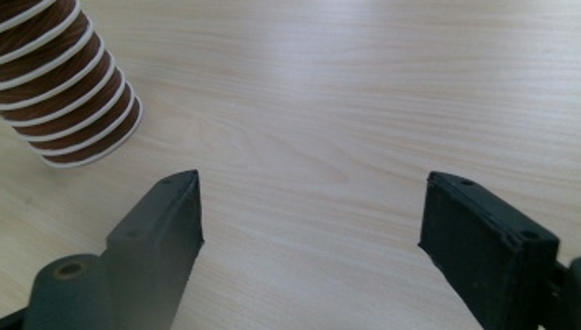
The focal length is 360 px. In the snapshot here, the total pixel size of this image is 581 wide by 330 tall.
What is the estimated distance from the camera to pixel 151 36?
14.96 inches

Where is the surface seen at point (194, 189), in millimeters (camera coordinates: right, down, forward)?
(-29, 8, 108)

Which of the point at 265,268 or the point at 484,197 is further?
the point at 265,268

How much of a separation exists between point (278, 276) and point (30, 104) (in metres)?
0.188

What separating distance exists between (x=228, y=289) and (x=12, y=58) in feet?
0.587

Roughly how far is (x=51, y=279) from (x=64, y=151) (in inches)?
8.75

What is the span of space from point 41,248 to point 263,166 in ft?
0.484

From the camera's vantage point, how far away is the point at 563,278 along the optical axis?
6.8 centimetres

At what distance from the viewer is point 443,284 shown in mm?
159

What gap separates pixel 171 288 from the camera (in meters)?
0.083

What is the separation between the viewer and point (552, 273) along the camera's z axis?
0.227 feet

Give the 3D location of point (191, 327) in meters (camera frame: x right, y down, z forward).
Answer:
(-0.047, 0.077, 0.166)

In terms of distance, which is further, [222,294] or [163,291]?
[222,294]

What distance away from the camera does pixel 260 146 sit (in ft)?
0.783

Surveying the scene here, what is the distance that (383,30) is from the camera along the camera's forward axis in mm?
303

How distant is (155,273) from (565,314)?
78 millimetres

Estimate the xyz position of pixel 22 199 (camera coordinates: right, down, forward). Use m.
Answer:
(-0.193, 0.025, 0.249)

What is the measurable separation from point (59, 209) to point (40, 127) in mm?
56

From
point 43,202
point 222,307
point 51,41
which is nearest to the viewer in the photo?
point 222,307

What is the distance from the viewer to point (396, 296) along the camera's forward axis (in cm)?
16.0

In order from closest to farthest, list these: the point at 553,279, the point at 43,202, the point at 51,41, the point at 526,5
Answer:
the point at 553,279
the point at 51,41
the point at 43,202
the point at 526,5

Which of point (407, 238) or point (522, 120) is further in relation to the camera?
point (522, 120)

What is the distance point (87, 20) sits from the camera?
0.788 feet
